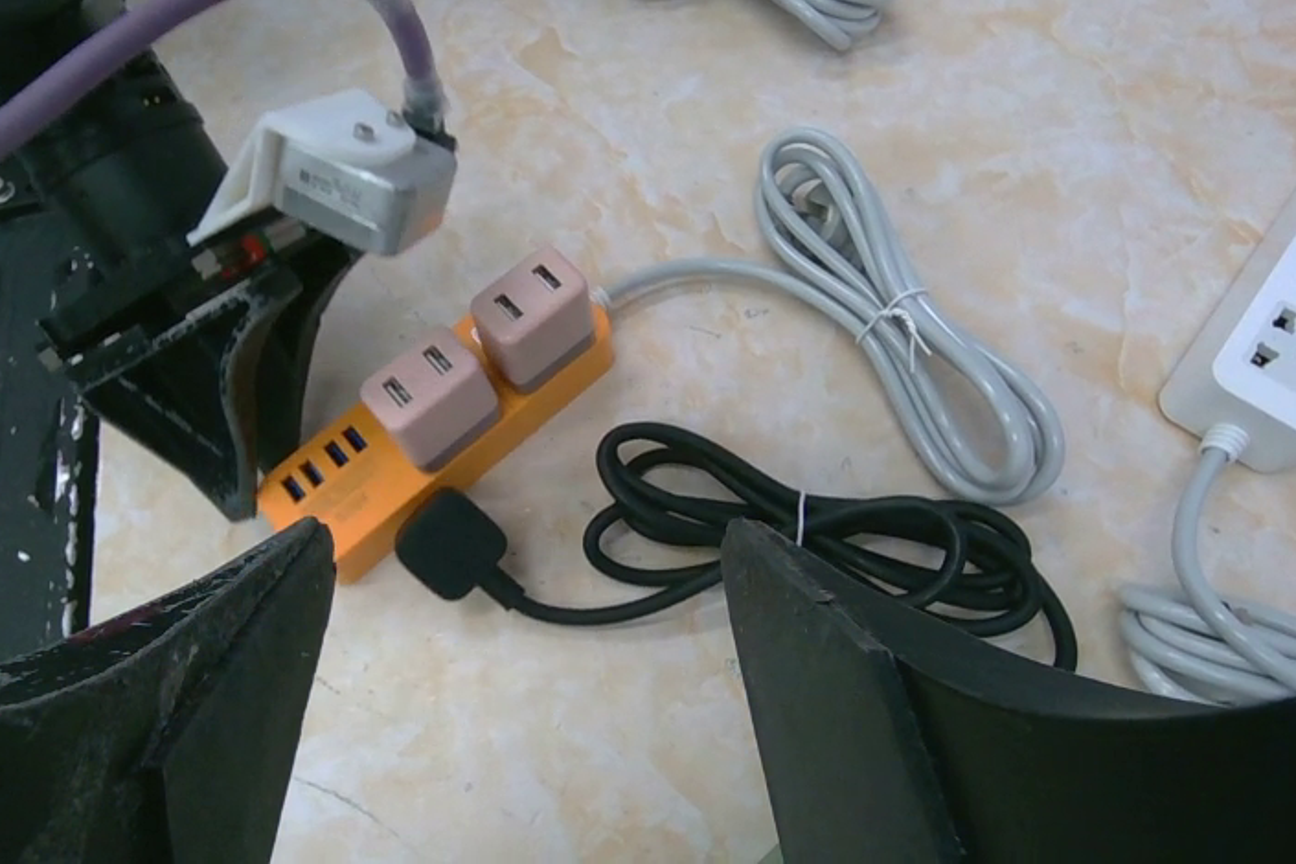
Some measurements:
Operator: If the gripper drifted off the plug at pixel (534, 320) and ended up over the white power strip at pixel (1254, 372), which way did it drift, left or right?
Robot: Right.
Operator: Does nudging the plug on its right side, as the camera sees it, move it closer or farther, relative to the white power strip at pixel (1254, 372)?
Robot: Farther.
